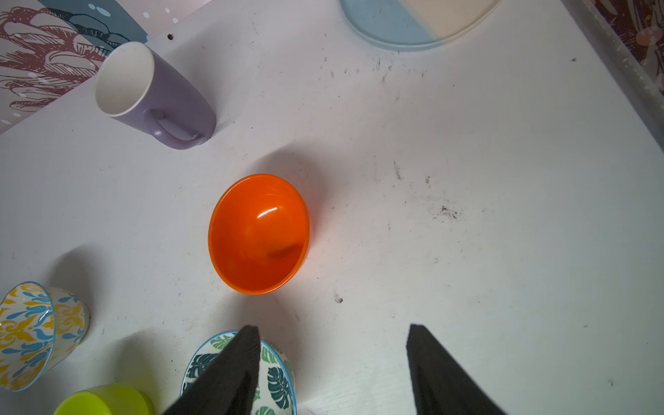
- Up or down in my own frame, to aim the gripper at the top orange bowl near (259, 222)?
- down
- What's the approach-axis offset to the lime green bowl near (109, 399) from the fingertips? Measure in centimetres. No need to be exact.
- about 7 centimetres
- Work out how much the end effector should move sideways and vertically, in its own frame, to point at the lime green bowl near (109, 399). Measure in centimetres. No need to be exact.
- left: 24 centimetres / down: 20 centimetres
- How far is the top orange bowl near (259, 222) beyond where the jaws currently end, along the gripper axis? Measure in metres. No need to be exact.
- about 0.17 metres
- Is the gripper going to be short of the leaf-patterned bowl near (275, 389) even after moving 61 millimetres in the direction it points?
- yes
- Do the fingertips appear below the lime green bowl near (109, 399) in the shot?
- no
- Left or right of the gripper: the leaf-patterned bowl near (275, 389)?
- left
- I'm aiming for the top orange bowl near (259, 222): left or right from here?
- left
